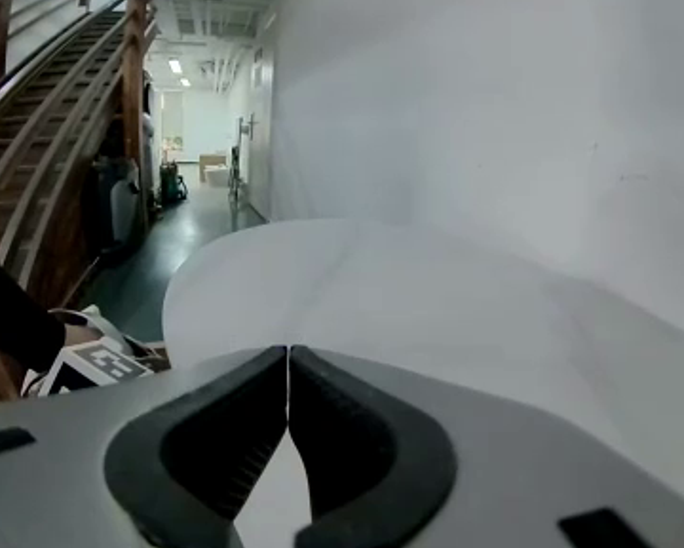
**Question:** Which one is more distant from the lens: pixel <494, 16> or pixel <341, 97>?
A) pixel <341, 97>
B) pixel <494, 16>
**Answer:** A)

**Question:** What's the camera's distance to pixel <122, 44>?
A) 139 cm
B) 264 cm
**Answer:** A)

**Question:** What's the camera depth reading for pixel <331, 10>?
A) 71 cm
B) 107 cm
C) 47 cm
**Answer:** B)

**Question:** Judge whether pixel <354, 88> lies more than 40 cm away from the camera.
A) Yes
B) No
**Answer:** A)

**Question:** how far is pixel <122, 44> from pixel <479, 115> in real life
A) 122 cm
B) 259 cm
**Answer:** B)

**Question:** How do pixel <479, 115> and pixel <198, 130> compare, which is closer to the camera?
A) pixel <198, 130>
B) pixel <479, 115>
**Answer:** B)

